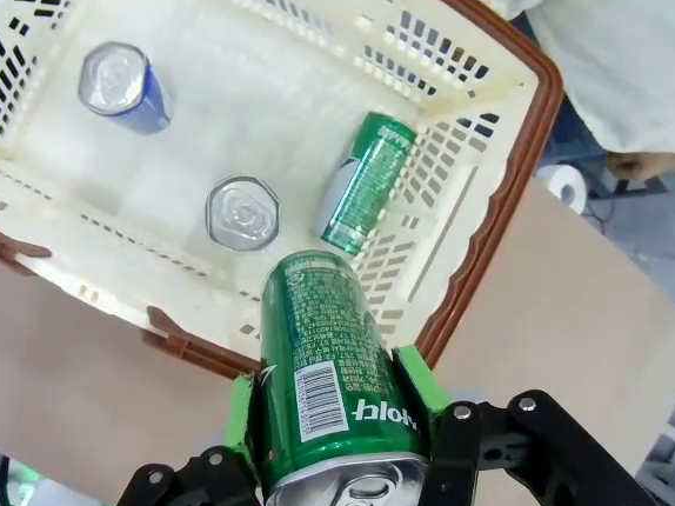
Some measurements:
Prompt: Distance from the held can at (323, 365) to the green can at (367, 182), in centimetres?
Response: About 27.7 cm, straight-line.

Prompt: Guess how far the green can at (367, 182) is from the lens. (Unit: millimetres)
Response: Maybe 375 mm.

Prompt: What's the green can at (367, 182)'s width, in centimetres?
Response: That'd be about 5.3 cm.

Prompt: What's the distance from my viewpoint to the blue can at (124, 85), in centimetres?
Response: Close to 24.5 cm.

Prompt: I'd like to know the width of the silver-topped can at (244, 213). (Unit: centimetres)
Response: Maybe 5.1 cm.

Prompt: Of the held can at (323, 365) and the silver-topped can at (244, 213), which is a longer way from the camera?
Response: The silver-topped can is deeper.

